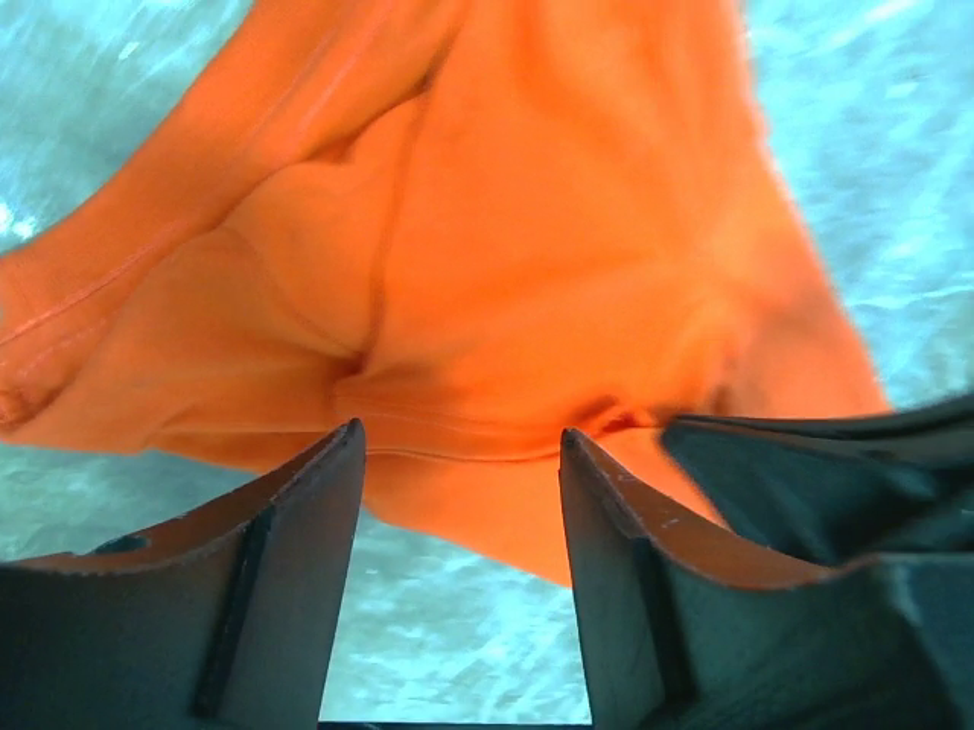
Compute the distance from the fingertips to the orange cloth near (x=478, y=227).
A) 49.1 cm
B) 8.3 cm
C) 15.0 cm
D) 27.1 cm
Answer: B
